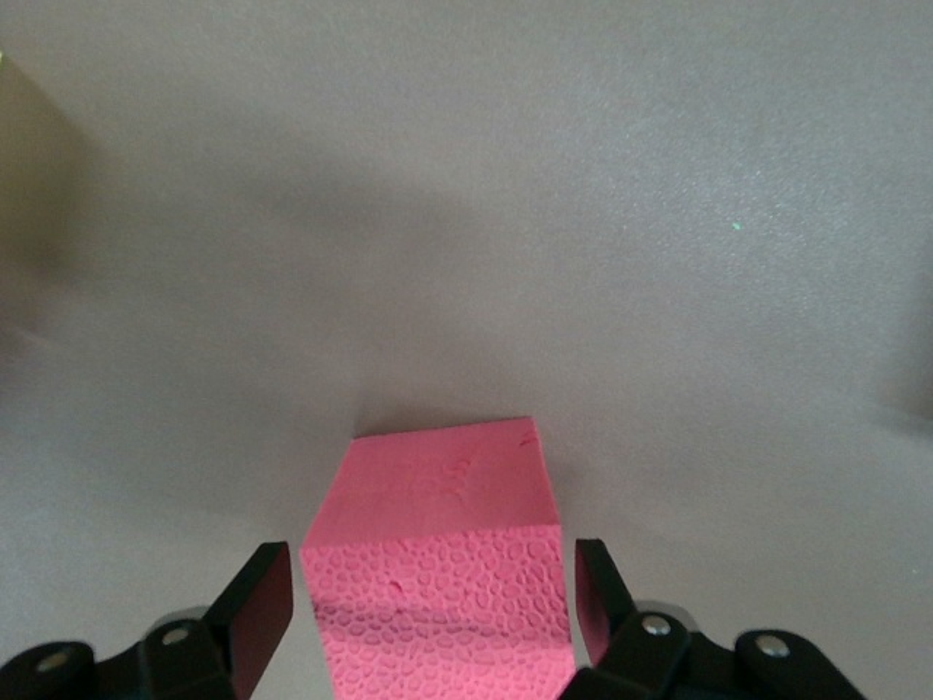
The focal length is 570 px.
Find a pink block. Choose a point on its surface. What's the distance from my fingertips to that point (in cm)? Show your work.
Where the fingertips would meet: pixel (433, 557), depth ≈ 16.4 cm
Pink block: pixel (432, 565), depth ≈ 12.3 cm
Forward = object depth - fingertip depth = 12.3 - 16.4 = -4.1 cm
Right of the fingertips ≈ 0.3 cm
Down from the fingertips ≈ -1.3 cm
Distance = sqrt(forward^2 + right^2 + down^2) = sqrt((-4.1)^2 + 0.3^2 + (-1.3)^2) = 4.3 cm
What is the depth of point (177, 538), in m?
0.19
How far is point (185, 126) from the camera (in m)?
0.16
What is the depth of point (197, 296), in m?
0.17
